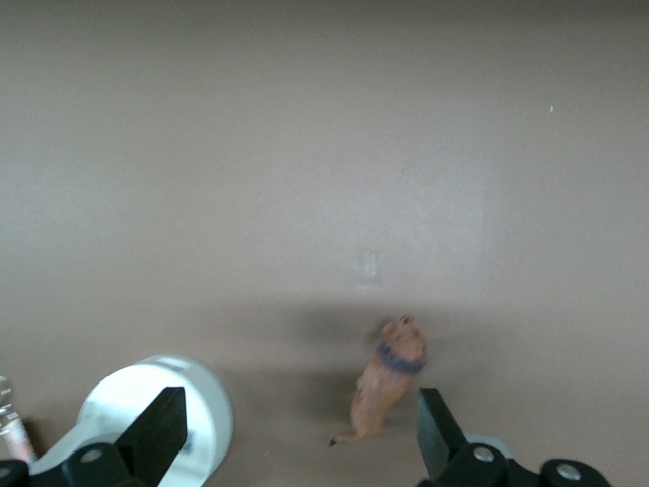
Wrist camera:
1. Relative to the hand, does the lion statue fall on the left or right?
right
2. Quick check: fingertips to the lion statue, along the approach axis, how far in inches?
4.3
